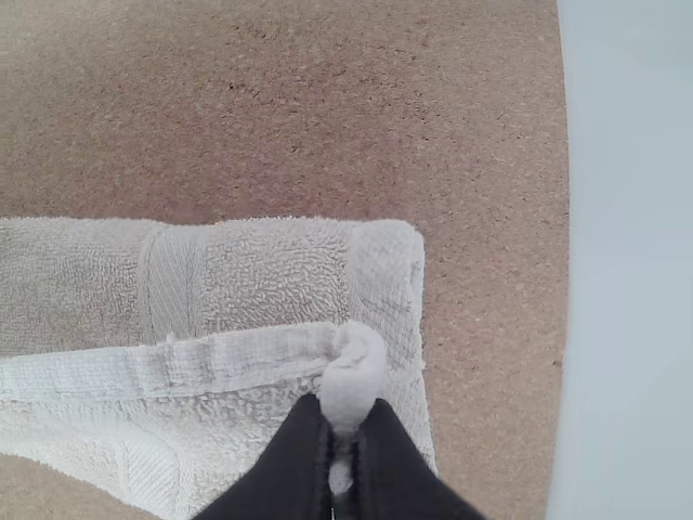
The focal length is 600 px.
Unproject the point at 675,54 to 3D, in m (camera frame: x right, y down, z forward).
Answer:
(0.149, -0.102, 0.221)

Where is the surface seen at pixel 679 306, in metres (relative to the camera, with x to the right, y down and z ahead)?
(0.136, 0.014, 0.215)

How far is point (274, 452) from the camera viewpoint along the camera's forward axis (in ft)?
0.229

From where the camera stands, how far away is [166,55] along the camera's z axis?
214mm

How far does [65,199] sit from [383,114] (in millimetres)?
130

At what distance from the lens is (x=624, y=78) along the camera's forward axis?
21.9 centimetres

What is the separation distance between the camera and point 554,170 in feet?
0.705

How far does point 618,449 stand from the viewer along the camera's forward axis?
0.212 meters

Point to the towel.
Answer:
(271,264)

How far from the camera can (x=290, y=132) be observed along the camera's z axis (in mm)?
214

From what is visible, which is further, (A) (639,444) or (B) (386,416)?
(A) (639,444)

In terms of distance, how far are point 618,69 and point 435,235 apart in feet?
0.370

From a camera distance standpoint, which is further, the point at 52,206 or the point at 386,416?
the point at 52,206

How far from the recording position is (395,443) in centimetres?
7.2

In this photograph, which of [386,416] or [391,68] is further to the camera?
[391,68]

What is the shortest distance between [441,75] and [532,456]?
0.493ft

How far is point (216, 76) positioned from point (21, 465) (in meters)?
0.181

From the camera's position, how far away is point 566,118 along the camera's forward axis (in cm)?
21.6
